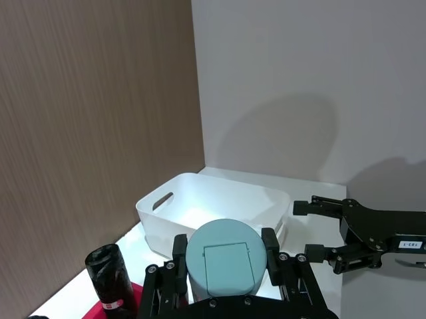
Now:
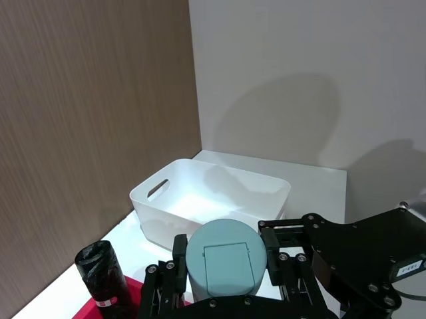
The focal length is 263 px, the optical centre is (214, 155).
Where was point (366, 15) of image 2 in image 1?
[357, 38]
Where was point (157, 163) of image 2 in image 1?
[162, 178]
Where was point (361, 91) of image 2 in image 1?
[356, 107]
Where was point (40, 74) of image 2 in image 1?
[58, 92]
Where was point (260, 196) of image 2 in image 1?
[262, 208]
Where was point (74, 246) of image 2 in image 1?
[81, 256]
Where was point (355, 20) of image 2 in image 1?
[347, 42]
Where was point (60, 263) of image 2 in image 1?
[67, 272]
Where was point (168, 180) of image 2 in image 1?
[172, 193]
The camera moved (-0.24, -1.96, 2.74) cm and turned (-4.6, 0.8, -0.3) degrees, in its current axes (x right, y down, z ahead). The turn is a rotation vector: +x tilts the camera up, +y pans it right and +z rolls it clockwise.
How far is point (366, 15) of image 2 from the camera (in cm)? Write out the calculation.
Match in image 1: (357, 38)
Lens distortion: small
With the camera's turn undone = (357, 38) rotated by (4.6, -0.8, 0.3) degrees = (359, 14)
Disparity in x = 359 − 366 = -7 px, too small to triangulate
Depth by eye ≈ 61.2 cm
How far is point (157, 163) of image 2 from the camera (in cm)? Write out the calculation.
Match in image 1: (162, 178)
Lens distortion: small
With the camera's turn undone = (162, 178) rotated by (4.6, -0.8, 0.3) degrees = (158, 157)
Disparity in y = 157 − 163 = -6 px, too small to triangulate
Depth by eye ≈ 75.1 cm
